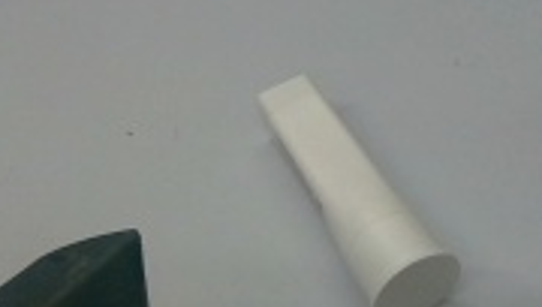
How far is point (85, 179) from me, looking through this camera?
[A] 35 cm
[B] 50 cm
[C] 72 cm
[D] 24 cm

[D]

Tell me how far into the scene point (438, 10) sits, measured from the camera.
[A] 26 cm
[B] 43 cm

[A]

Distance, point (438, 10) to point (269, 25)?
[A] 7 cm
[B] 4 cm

[A]

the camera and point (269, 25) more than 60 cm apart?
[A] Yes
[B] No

[B]

